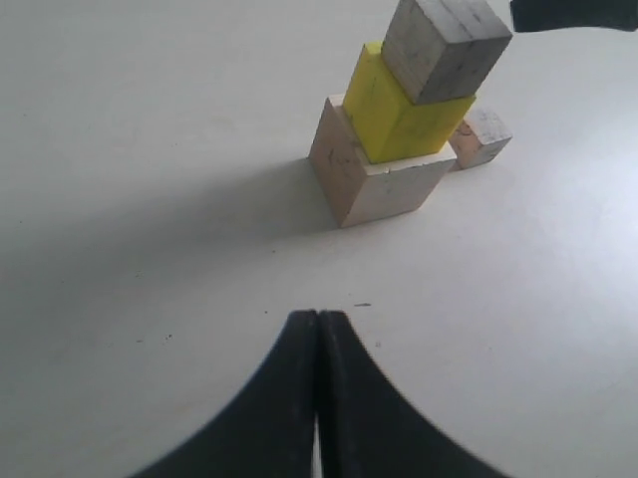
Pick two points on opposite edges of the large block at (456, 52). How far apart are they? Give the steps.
Physical size ≈ 7.3 cm
Endpoints: (383, 52), (501, 52)
Size in the image = 501 − 383 = 118 px
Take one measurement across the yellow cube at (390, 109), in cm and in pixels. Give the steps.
Physical size ≈ 8.0 cm
Endpoints: (349, 86), (444, 141)
Size in the image = √((444 − 349)² + (141 − 86)²) = 110 px
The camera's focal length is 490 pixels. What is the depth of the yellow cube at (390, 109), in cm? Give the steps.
Distance = focal length × physical size / size in the image = 490 × 8.0 / 110 = 35.6 cm
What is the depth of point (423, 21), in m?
0.28
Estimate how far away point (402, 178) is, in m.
0.38
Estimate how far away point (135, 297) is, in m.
0.35
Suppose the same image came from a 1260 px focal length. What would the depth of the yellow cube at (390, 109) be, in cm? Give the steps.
Distance = focal length × physical size / size in the image = 1260 × 8.0 / 110 = 91.6 cm
